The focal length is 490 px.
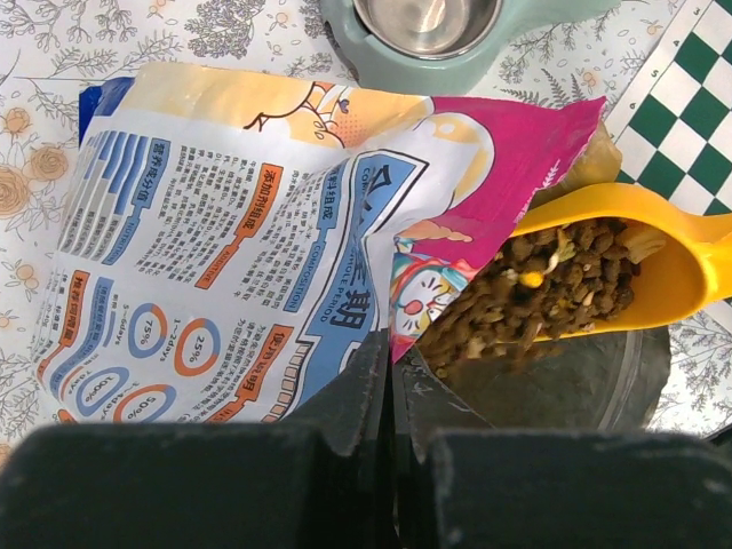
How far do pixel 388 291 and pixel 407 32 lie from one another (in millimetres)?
325

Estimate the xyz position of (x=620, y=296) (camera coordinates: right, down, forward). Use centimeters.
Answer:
(10.2, 0.9, 18.9)

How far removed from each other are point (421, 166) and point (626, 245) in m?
0.083

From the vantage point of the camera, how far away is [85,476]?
33mm

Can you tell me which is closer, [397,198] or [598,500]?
[598,500]

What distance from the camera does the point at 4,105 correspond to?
40.0 cm

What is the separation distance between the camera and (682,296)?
0.546ft

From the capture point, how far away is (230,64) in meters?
0.412

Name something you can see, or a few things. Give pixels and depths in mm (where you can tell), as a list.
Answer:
- orange scoop (642, 252): 177 mm
- bag (230, 228)

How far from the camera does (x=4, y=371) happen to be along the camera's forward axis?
403 mm

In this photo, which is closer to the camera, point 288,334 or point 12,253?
point 288,334

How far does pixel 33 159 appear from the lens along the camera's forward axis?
0.402m

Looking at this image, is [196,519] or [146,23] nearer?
[196,519]

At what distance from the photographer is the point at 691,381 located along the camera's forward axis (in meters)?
0.445

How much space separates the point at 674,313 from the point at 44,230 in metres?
0.438

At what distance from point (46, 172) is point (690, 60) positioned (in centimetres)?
57.0

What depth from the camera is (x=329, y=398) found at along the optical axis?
0.302 feet

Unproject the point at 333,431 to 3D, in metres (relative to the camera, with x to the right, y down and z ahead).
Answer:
(-0.005, 0.024, 0.076)
